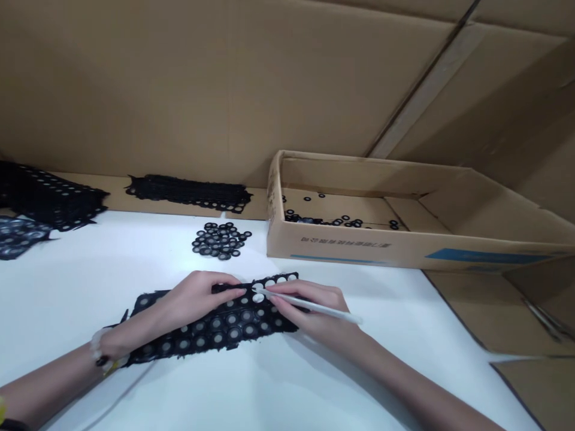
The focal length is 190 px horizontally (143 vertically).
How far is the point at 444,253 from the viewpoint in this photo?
0.36m

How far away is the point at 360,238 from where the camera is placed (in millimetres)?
307

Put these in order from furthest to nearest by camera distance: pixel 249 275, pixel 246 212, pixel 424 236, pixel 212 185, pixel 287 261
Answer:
pixel 212 185, pixel 246 212, pixel 287 261, pixel 249 275, pixel 424 236

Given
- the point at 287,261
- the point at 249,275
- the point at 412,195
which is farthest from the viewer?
the point at 412,195

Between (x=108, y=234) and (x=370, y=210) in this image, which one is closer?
(x=108, y=234)

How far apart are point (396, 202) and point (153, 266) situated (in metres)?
0.66

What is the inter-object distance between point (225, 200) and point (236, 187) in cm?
8.5

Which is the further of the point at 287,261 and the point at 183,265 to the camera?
the point at 287,261

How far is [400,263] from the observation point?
0.40m

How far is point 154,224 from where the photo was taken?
37.4 cm

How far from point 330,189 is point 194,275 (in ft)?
1.55

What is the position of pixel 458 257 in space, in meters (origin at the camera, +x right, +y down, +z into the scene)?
(0.287, 0.095, 0.373)

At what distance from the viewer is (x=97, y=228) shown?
334 mm

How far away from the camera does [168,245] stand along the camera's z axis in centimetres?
34.3

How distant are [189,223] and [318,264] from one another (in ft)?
1.00

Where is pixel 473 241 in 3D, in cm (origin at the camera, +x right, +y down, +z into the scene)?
(27.1, 5.1, 32.8)

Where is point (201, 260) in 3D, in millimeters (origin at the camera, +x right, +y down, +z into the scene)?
(-165, 114, 340)

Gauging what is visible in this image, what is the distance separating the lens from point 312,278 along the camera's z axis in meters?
0.36

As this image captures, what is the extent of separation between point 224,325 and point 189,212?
31.3 cm

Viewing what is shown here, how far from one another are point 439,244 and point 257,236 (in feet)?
1.01

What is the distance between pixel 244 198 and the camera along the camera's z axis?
0.51 metres

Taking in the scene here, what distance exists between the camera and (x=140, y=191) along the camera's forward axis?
434 mm

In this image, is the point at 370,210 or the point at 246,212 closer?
the point at 246,212
